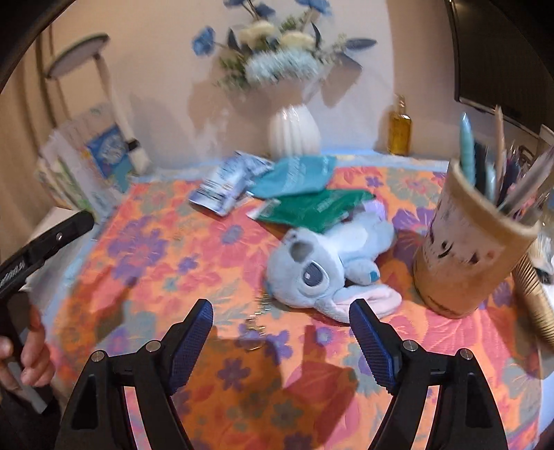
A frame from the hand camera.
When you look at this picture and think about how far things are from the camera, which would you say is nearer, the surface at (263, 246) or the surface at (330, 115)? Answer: surface at (263, 246)
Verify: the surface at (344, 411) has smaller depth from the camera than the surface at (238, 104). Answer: Yes.
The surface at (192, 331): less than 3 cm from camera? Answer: No.
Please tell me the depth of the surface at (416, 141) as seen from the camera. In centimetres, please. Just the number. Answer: 36.2
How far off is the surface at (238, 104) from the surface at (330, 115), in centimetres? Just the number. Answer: 19.6
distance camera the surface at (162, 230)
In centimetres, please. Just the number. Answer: 32.3
